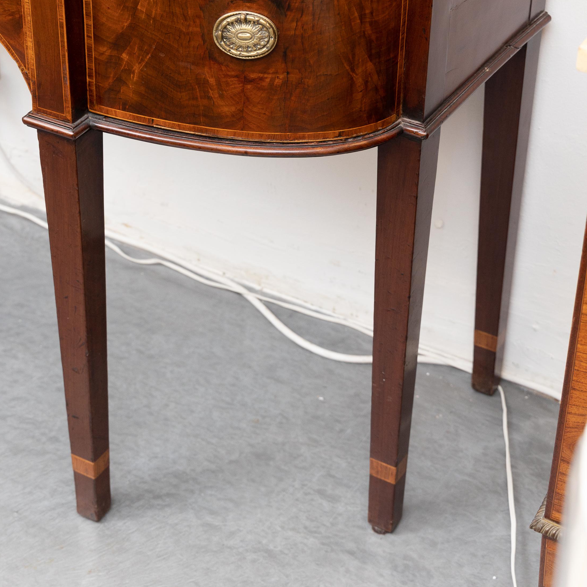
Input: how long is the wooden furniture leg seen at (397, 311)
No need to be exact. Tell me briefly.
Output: 0.5 metres end to end.
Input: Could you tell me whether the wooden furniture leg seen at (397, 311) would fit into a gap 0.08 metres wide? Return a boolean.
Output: true
